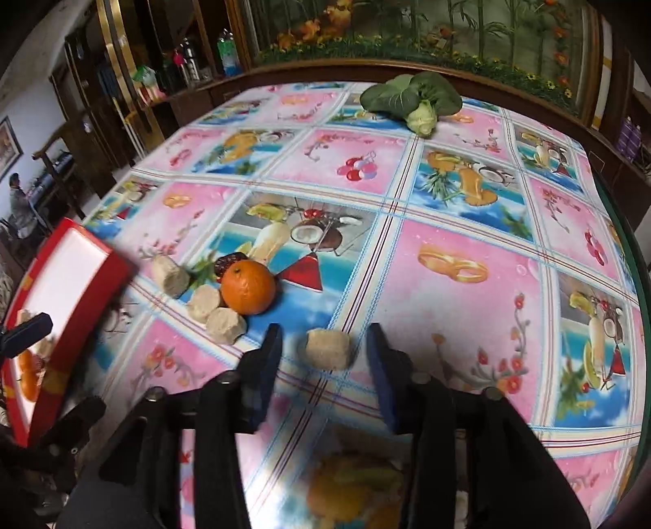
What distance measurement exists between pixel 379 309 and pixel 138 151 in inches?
89.12

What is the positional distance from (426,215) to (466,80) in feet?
3.463

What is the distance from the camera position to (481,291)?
0.474ft

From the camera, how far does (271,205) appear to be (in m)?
0.217

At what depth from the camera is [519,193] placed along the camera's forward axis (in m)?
0.200

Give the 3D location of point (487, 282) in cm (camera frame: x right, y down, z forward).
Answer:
(11.5, 1.0, 14.8)

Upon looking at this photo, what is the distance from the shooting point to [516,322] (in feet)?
0.417

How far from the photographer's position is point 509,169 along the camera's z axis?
226mm

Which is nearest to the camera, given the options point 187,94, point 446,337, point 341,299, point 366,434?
point 366,434

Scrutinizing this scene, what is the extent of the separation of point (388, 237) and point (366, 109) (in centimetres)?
26.6

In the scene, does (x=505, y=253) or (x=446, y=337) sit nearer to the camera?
(x=446, y=337)

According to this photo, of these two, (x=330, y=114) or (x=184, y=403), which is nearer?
(x=184, y=403)

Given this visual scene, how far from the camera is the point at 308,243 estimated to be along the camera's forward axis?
7.30 inches

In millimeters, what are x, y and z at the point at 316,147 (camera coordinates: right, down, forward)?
(-8, -144, 276)

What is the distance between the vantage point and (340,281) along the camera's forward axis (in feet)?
0.535

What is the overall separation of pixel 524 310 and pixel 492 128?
0.312 metres

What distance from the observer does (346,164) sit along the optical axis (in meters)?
0.244

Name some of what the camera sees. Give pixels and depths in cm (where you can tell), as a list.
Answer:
- leafy green vegetable [414, 101]: 25.1 cm
- orange [248, 287]: 13.8 cm
- dark red date [230, 260]
